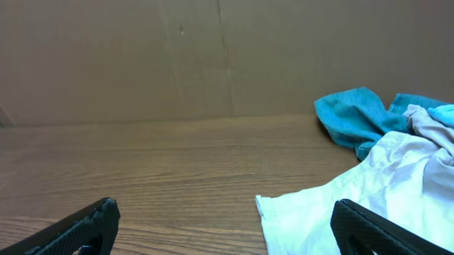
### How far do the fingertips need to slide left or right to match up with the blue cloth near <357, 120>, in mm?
253 to the right

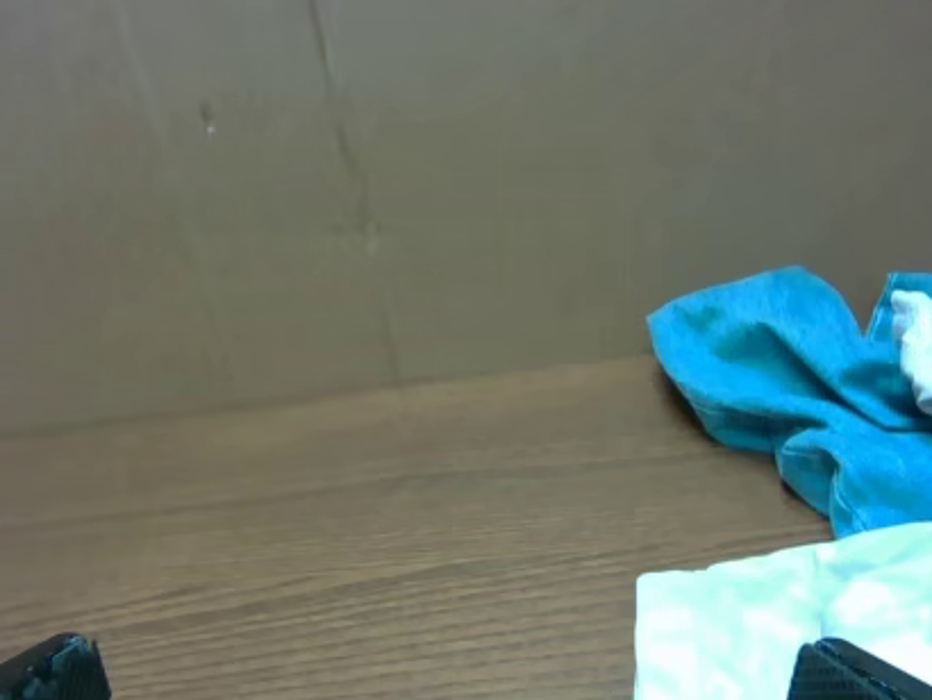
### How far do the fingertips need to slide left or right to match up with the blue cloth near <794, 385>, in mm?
206 to the right

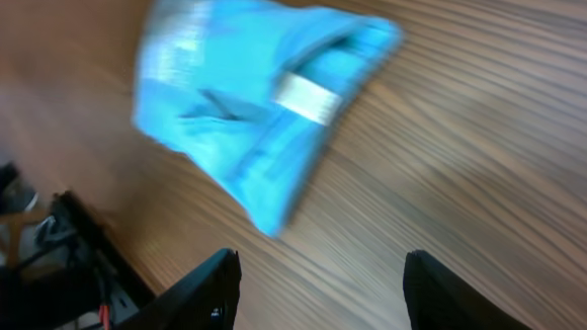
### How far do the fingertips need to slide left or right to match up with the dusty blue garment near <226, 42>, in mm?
84 to the left

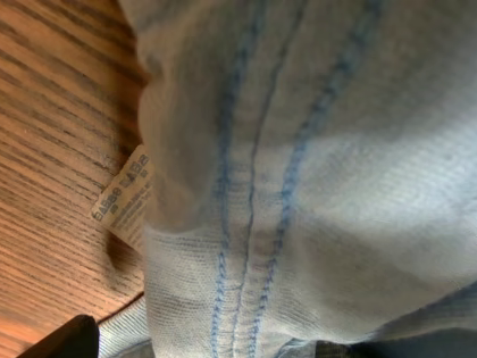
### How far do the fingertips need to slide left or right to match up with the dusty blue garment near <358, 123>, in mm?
20 to the right

